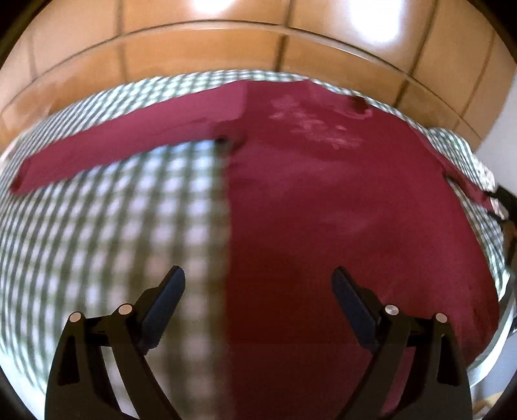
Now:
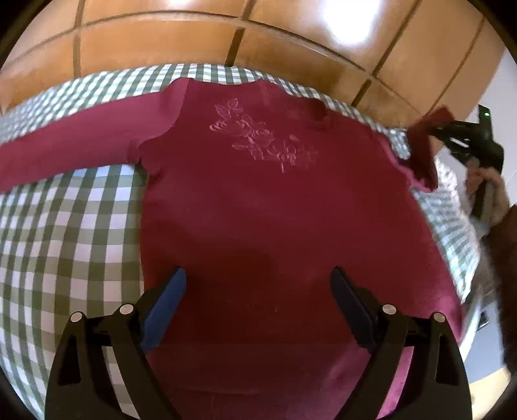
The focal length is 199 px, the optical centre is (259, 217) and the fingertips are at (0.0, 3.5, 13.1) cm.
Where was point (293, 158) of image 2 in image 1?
[342, 143]
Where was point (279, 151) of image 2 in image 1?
[330, 136]
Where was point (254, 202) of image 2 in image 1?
[313, 173]
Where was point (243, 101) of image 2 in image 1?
[295, 96]
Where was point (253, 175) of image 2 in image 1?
[310, 152]
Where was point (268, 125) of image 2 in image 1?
[318, 116]
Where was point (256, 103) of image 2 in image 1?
[306, 98]
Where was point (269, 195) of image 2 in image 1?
[324, 168]
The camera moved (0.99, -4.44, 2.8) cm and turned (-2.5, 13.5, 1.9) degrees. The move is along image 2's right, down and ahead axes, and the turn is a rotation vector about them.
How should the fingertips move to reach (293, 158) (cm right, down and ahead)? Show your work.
Same point in image 1: (342, 143)
Lens distortion: too large to triangulate
Estimated depth ≈ 22.5 cm
Right of the camera ≈ 4.0 cm
Down from the camera ≈ -7.0 cm
Offset = (right, down, depth) - fingertips = (4.0, -7.0, 22.5) - (0.0, 3.5, 13.1) = (4.0, -10.5, 9.4) cm
Is that point where the fingertips would close? no
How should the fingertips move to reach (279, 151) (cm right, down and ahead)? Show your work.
Same point in image 1: (330, 136)
Lens distortion: too large to triangulate
Estimated depth ≈ 22.3 cm
Right of the camera ≈ 2.3 cm
Down from the camera ≈ -7.8 cm
Offset = (right, down, depth) - fingertips = (2.3, -7.8, 22.3) - (0.0, 3.5, 13.1) = (2.3, -11.3, 9.2) cm
Is that point where the fingertips would close? no
